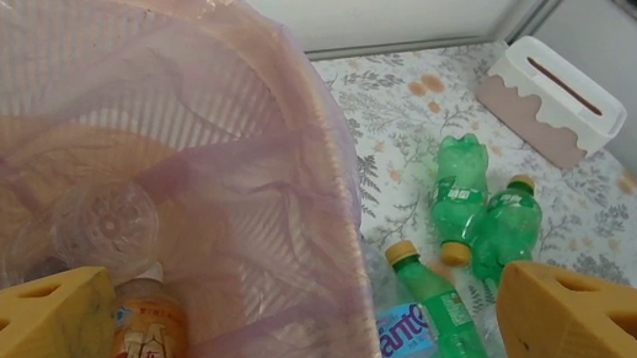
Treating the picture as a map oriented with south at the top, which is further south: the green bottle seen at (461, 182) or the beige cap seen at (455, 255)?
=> the green bottle
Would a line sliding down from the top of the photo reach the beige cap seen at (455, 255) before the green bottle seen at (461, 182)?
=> no
